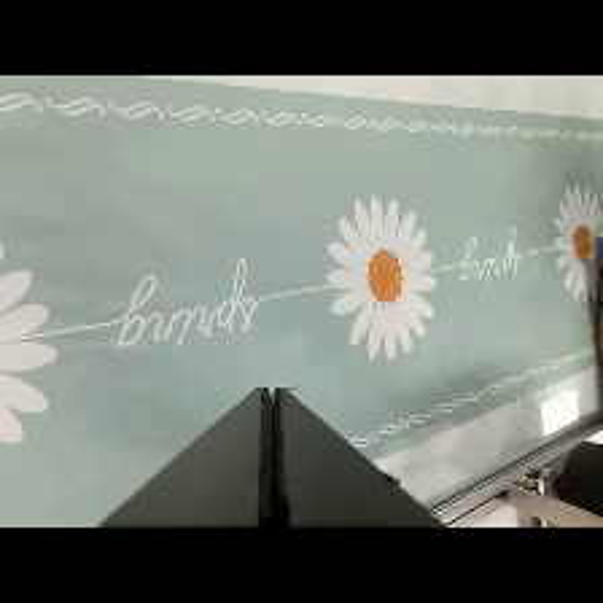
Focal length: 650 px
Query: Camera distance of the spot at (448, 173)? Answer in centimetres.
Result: 53.5 centimetres
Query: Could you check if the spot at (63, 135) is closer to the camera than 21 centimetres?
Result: no
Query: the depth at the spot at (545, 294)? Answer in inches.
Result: 24.8 inches
